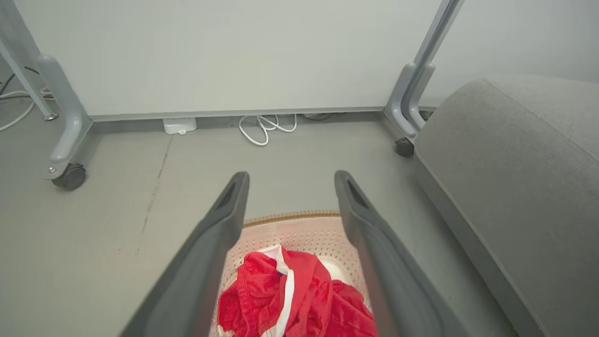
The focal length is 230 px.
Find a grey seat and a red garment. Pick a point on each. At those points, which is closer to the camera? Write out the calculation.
Grey seat: pixel (506, 157), depth ≈ 38.6 cm
Red garment: pixel (327, 310), depth ≈ 32.6 cm
Compare the depths: 32.6 < 38.6
Closer to the camera: red garment
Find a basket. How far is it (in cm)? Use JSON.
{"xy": [309, 232], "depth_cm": 41.9}
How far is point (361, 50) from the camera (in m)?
0.646
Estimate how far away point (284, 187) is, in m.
0.615
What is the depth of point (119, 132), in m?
0.672
